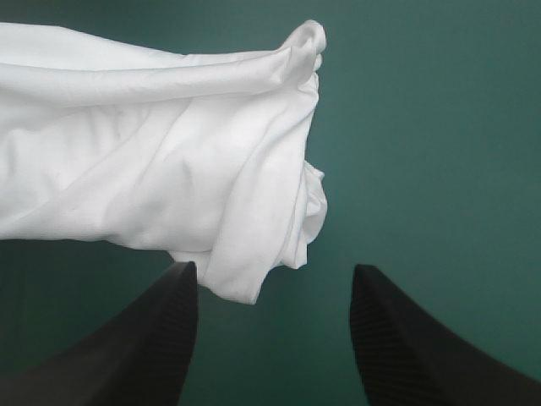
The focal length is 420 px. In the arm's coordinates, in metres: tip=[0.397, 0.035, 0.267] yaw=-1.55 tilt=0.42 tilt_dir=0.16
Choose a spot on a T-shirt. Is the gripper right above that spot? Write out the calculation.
T-shirt: at (187, 161)
Where the gripper would land: (284, 249)
Error right in the image ~ -0.058 m
Error up in the image ~ 0.051 m
Image right, in the arm's axes = (cos(yaw), sin(yaw)) = (cos(-1.55), sin(-1.55)) = (0.021, -1.000)
Image up, in the arm's axes = (-sin(yaw), cos(yaw)) = (1.000, 0.021)
Move = error right * image right + error up * image up = -0.058 * (0.021, -1.000) + 0.051 * (1.000, 0.021) = (0.050, 0.059) m
Goal = tip + move = (0.397, 0.035) + (0.050, 0.059) = (0.447, 0.094) m
Length of the move = sqrt(0.050**2 + 0.059**2) = 0.077 m
Lined up (within 0.02 m)? 0.077 >= 0.02, so no
